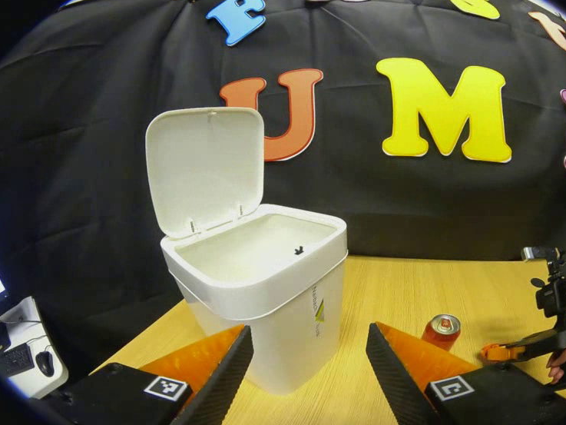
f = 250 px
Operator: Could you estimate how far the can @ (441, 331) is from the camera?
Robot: ~26.4 centimeters
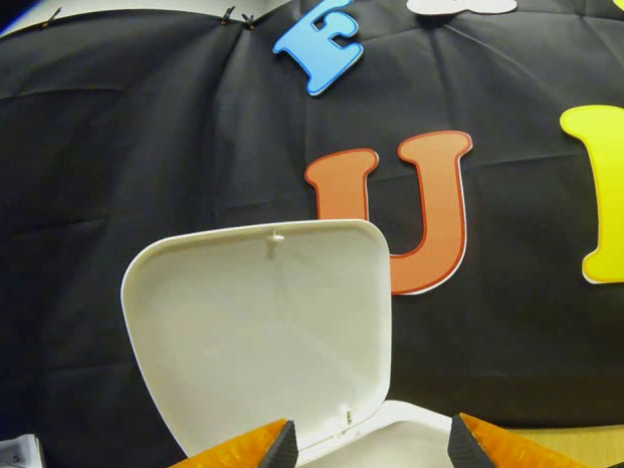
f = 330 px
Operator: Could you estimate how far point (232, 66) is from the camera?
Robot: ~76.4 centimeters
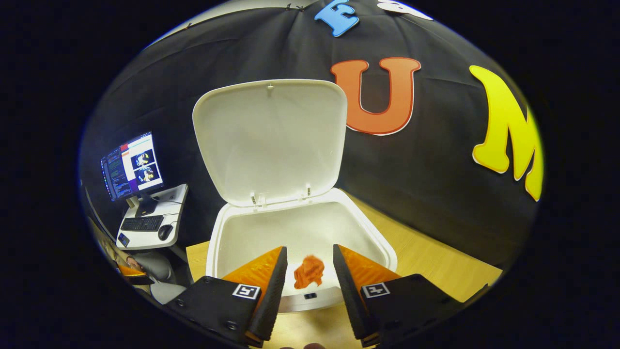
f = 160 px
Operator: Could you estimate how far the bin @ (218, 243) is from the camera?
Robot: ~17.3 centimeters
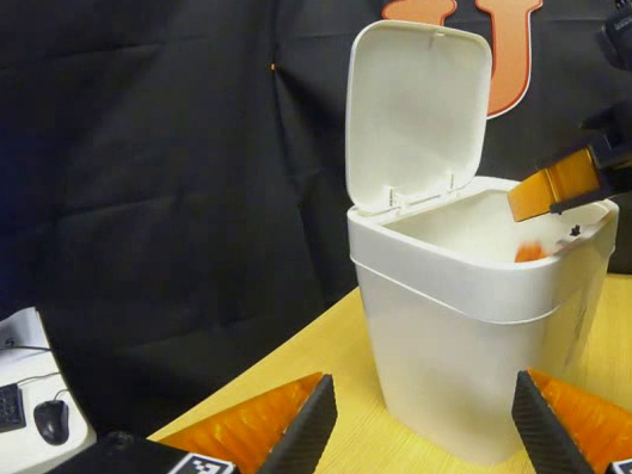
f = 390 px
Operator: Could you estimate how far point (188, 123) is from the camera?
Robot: ~73.7 centimeters
